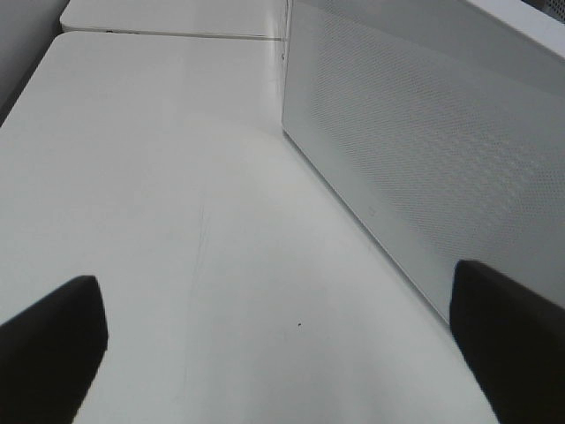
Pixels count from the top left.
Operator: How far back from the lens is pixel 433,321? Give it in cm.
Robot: ~35.6 centimetres
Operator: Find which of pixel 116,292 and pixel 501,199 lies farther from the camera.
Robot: pixel 116,292
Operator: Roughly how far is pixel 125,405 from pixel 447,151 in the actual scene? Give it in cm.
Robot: ~27.9 centimetres
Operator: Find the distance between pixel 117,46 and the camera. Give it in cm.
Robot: ~62.5 centimetres
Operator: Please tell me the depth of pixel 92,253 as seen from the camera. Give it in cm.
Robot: ~39.1 centimetres
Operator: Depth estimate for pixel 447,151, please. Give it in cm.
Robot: ~28.8 centimetres
